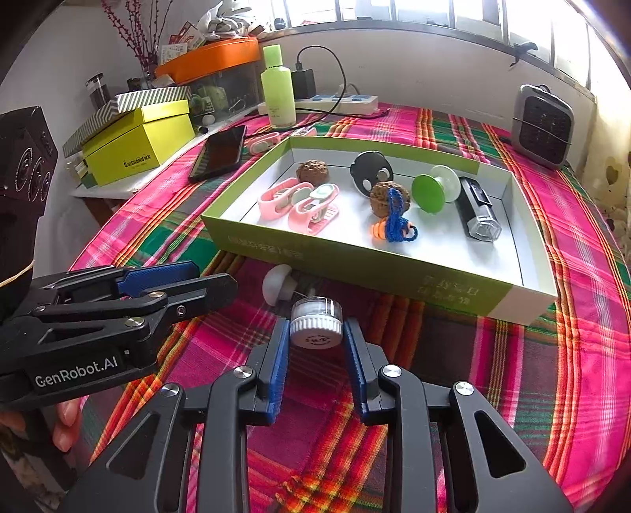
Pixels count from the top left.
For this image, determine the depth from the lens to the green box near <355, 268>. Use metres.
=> 0.137
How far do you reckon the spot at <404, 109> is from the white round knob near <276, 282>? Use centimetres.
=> 46.5
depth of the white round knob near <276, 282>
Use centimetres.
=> 13.4
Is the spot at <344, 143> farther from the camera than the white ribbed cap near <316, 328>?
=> Yes.
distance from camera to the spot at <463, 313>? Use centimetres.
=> 12.7
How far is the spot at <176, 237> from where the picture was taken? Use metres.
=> 0.210
